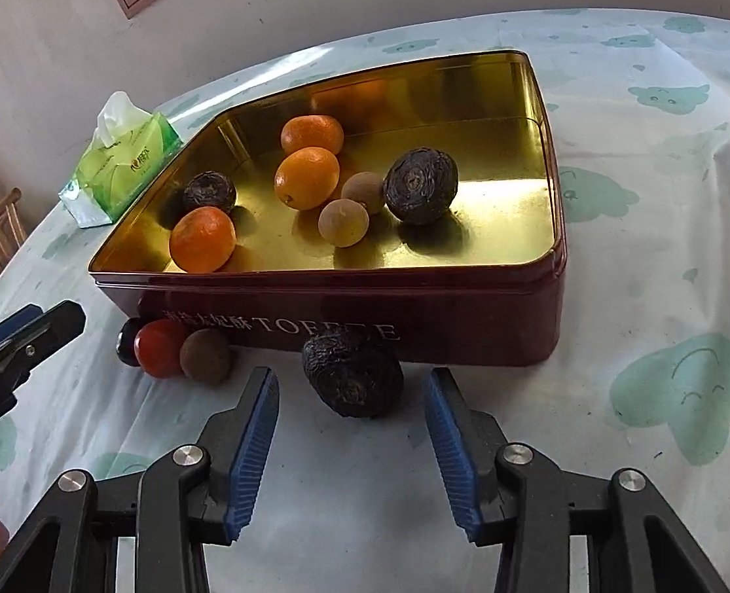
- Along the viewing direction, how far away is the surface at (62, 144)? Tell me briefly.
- Looks like 1118 millimetres.
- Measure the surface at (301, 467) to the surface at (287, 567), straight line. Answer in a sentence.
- It's about 39 millimetres.
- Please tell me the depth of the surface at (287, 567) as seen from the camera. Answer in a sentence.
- Its depth is about 113 millimetres.
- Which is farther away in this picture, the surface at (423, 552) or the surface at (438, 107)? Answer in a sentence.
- The farther one is the surface at (438, 107).
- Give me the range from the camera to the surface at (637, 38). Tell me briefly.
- Maybe 272 millimetres.
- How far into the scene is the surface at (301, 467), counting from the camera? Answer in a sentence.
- That's 137 millimetres.
